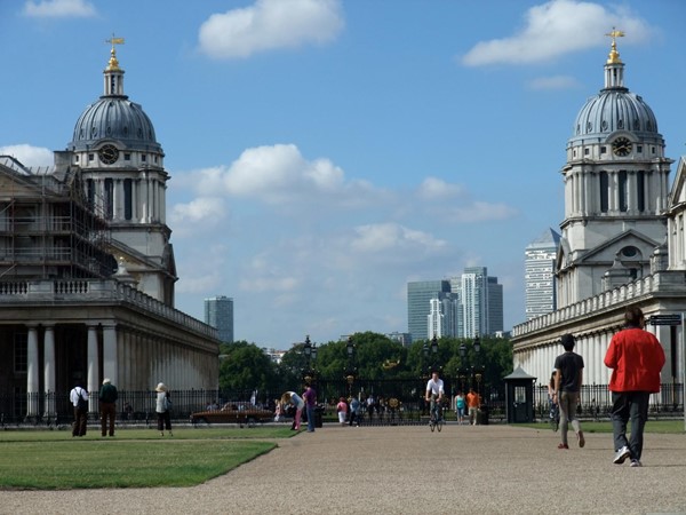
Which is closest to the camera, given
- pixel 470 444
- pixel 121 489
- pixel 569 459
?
pixel 121 489

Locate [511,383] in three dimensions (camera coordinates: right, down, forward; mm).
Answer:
(6800, 5094, 73438)

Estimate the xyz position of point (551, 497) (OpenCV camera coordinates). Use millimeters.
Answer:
(2420, 2778, 21125)

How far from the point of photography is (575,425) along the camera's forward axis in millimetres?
33781

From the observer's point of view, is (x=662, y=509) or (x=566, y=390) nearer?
(x=662, y=509)

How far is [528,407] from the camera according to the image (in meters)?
73.1

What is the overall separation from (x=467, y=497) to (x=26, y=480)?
7.71m

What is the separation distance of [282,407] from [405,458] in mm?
44327

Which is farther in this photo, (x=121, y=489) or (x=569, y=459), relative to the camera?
(x=569, y=459)

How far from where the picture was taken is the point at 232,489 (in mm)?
24094

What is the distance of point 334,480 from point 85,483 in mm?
3488

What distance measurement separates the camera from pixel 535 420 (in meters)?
74.7

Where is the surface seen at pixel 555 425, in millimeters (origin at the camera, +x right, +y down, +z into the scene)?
(6027, 4760, 51750)

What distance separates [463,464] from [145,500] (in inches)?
321

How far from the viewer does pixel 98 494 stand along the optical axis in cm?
2353

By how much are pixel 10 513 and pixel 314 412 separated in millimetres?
49372

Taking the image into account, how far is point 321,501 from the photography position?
21.5 m

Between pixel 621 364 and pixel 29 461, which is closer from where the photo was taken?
pixel 621 364

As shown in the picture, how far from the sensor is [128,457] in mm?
35062

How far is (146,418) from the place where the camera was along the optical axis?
7612 centimetres

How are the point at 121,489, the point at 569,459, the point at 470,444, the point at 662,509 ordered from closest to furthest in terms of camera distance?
the point at 662,509 < the point at 121,489 < the point at 569,459 < the point at 470,444

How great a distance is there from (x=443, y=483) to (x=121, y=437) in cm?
3013

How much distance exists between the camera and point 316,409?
238 feet
